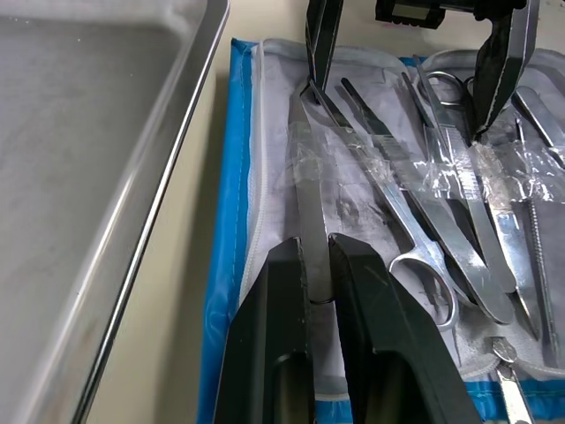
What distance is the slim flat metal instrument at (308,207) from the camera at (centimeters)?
Somewhere near 11.3 centimeters.
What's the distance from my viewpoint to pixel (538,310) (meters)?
Looks like 0.113 meters.
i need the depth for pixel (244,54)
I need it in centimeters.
Pixel (244,54) sits about 17.8 centimeters away.
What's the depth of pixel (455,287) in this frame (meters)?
0.111 meters, roughly.
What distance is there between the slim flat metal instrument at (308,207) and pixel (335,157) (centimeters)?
Straight line: 3.0 centimeters.
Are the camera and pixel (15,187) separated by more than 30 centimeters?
No
